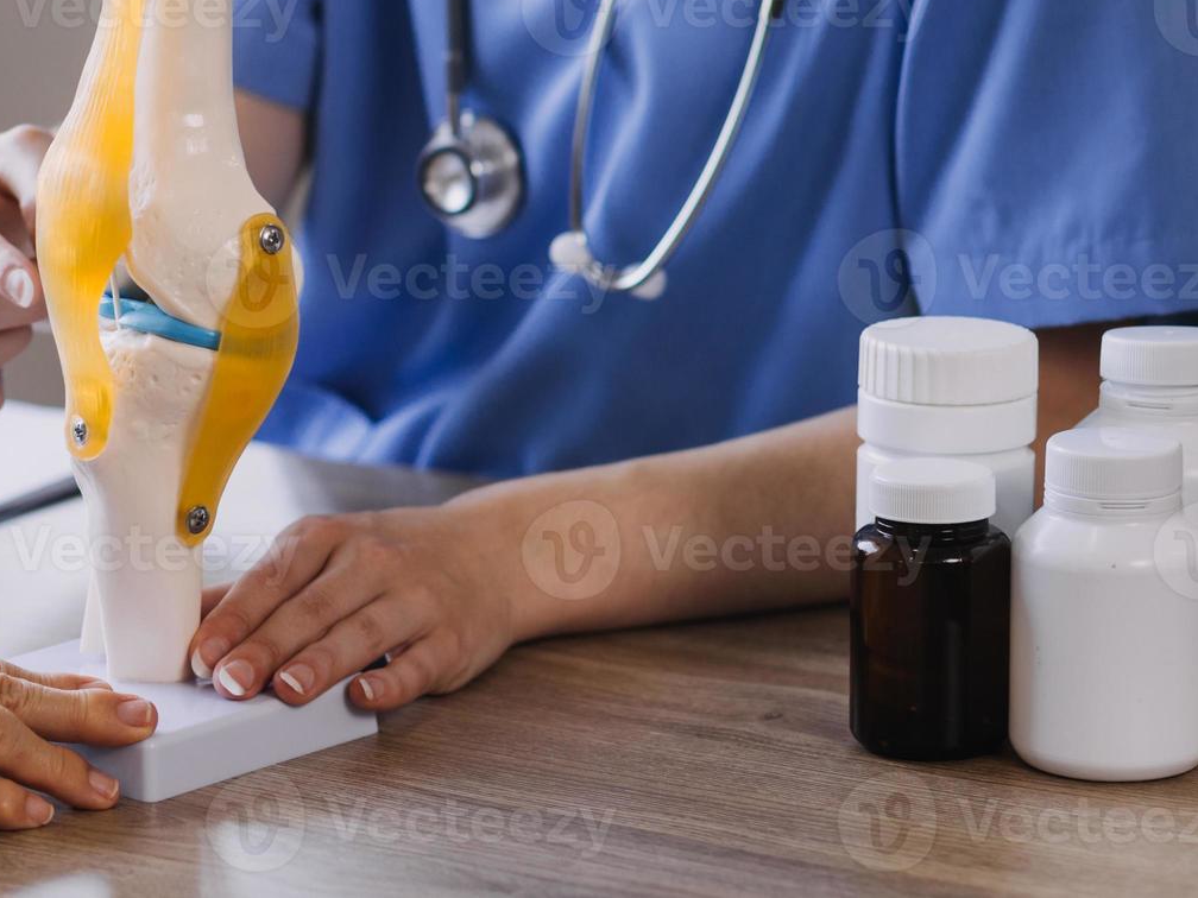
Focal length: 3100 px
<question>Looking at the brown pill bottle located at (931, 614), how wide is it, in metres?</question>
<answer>0.051 m</answer>
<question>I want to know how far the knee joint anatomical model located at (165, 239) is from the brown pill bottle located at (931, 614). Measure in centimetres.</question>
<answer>27.3 cm</answer>
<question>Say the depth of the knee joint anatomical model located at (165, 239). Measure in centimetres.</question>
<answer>100.1 cm</answer>
